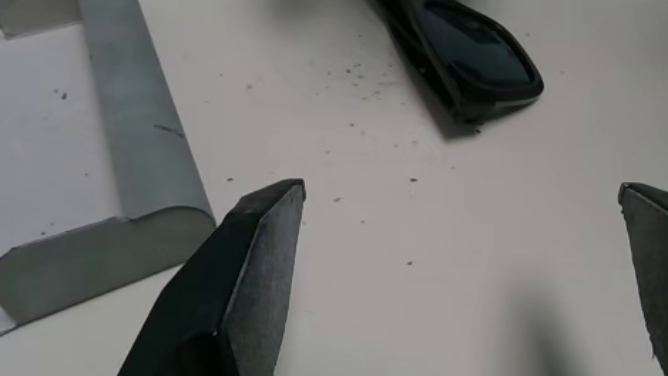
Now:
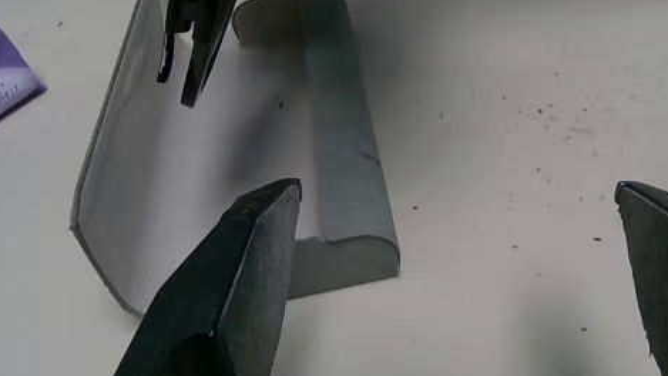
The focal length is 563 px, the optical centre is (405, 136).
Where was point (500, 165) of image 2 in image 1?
[314, 126]
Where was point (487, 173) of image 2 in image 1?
[302, 135]
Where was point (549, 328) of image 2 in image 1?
[377, 269]
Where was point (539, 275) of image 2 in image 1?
[362, 222]
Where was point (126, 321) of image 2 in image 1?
out of view
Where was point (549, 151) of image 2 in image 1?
[360, 107]
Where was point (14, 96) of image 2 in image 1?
out of view
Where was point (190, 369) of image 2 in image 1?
on the gripper
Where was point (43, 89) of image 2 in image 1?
out of view
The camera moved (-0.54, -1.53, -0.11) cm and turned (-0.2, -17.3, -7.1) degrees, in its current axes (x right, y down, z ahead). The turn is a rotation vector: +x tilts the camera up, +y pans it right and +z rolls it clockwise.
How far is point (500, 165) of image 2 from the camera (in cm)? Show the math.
Same point in image 1: (314, 126)
Lens distortion: small
With the camera's turn undone = (314, 126) rotated by (0.2, 17.3, 7.1) degrees = (487, 123)
Disparity in y = 123 - 165 = -42 px
Pixels from centre = 123 - 136 = -13 px
Depth = (focal length · move down - pixels from centre · move ahead) / disparity = (563 · (-1.53) - (-13) · (-0.11)) / (-42) = (-861.39 - 1.43) / (-42) = -862.82 / (-42) = 20.5 cm
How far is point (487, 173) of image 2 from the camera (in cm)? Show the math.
Same point in image 1: (302, 135)
Lens distortion: small
With the camera's turn undone = (302, 135) rotated by (0.2, 17.3, 7.1) degrees = (474, 131)
Disparity in y = 131 - 173 = -42 px
Pixels from centre = 131 - 136 = -5 px
Depth = (focal length · move down - pixels from centre · move ahead) / disparity = (563 · (-1.53) - (-5) · (-0.11)) / (-42) = (-861.39 - 0.55) / (-42) = -861.94 / (-42) = 20.5 cm
